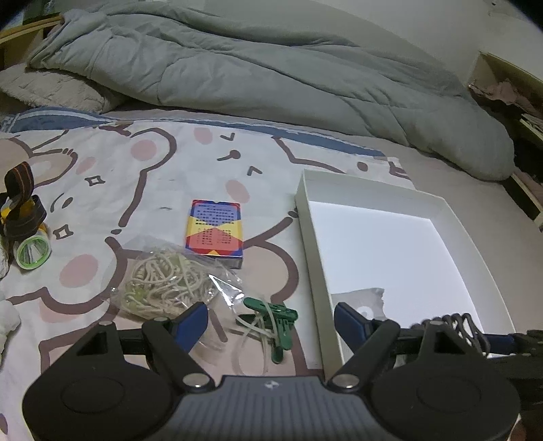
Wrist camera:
From where the picture was taken, the spot at x=269, y=207 is about 33 cm away.
The spot at x=328, y=99 is at a depth of 56 cm.
The distance between the lens and the spot at x=376, y=58 is 70 cm.
The distance from the camera to the spot at x=286, y=136 minus the distance to the spot at x=328, y=373 comes out to 26 cm.
